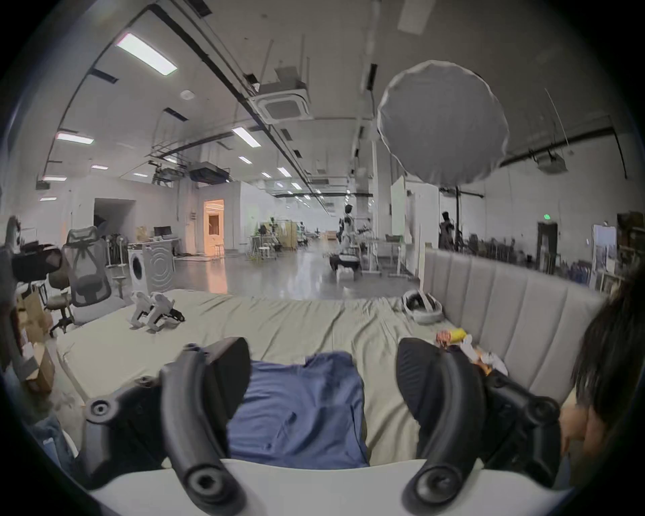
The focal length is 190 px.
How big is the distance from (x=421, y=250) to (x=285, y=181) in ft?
20.845

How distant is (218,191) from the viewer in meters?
6.952

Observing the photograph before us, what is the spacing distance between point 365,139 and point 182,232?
8.103 m

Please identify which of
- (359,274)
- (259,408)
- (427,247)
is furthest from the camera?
(359,274)

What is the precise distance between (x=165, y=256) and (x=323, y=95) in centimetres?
595.4

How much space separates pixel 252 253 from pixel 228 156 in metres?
4.308

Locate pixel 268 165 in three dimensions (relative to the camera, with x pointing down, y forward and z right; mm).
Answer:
(-4001, 7426, -2301)

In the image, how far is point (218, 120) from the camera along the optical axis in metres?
4.870

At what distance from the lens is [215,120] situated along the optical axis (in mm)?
4837

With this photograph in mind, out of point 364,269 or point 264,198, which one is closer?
point 364,269

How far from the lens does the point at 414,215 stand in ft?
12.098

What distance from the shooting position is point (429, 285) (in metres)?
1.053

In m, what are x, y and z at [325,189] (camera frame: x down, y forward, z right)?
(-2.885, 7.708, 0.140)

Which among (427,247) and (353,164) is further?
(353,164)

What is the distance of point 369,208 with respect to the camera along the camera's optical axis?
286.97 inches

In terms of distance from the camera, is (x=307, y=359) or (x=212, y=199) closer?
(x=307, y=359)

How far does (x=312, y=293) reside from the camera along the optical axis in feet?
9.877

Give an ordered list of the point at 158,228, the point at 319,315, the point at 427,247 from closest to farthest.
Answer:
the point at 319,315 → the point at 427,247 → the point at 158,228

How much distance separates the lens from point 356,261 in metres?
4.302

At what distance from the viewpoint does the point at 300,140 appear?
7251 mm

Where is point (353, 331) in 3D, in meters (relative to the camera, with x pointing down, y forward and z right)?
(0.329, 0.816, 0.141)

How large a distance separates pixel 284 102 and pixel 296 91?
0.381 m

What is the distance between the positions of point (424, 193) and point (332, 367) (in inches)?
131.13
